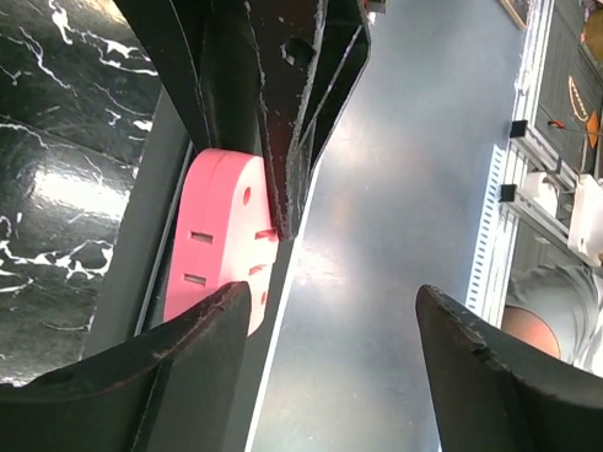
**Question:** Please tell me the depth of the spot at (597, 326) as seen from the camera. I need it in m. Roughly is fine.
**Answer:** It's about 0.93 m away.

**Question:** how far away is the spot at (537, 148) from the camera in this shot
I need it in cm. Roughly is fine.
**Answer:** Approximately 78 cm.

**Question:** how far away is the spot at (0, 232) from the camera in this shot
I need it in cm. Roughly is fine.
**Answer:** I'd say 32 cm.

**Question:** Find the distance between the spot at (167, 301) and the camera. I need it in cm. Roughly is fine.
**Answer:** The camera is 14 cm from the spot at (167, 301).

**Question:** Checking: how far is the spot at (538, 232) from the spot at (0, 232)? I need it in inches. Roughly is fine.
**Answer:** Estimated: 32 in.

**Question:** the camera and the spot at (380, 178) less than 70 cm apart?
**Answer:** yes

